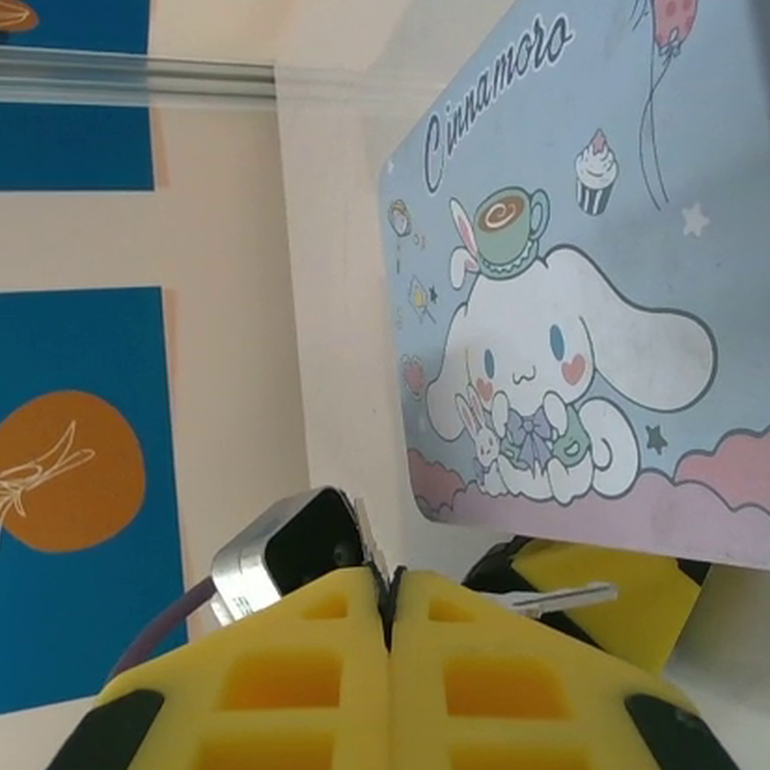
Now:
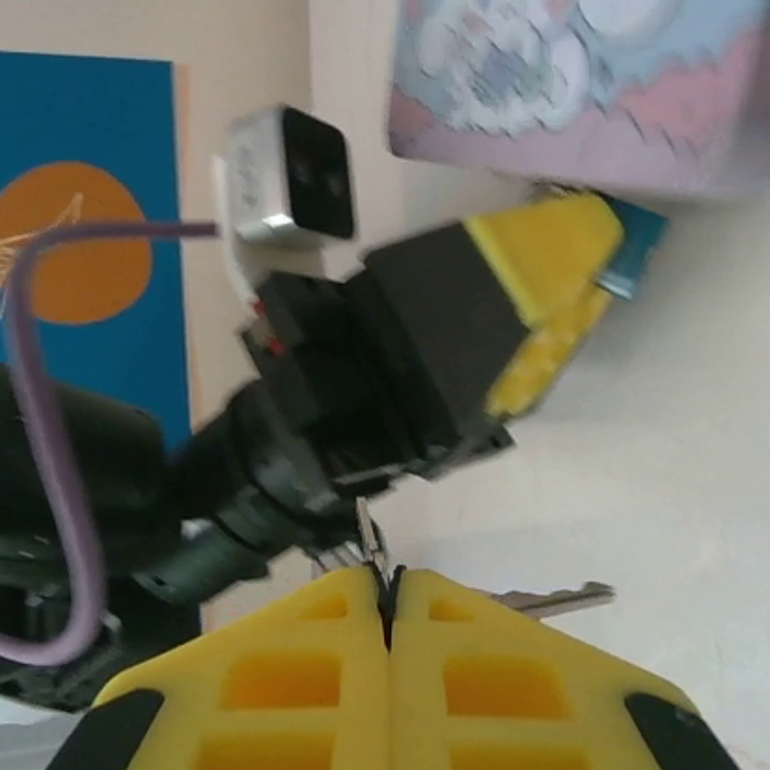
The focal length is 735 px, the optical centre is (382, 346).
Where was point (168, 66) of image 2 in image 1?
[158, 291]
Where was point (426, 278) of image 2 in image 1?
hidden
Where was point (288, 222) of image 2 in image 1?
hidden
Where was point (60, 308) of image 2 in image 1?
[56, 536]
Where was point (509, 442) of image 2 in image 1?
out of view
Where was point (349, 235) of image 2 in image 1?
hidden
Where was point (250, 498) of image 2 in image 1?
out of view
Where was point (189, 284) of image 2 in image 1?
[183, 499]
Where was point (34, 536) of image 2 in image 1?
moved
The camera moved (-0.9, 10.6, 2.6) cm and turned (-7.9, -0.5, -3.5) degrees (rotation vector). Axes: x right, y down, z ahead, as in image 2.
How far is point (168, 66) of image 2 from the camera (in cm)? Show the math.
Match in image 1: (158, 291)
Lens distortion: small
With the camera's turn undone = (158, 291) rotated by (7.9, 0.5, 3.5) degrees = (167, 174)
Parallax in y = 174 - 66 = 108 px
Pixels from centre = 174 - 346 = -172 px
Depth = (focal length * move down - pixels from centre * move ahead) / parallax = (735 * 10.6 - (-172) * 2.6) / 108 = (7791 - (-447.2)) / 108 = 8238.2 / 108 = 76.3 cm
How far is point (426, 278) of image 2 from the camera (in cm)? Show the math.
Match in image 1: hidden, so can't triangulate
Depth by eye ≈ 20.5 cm
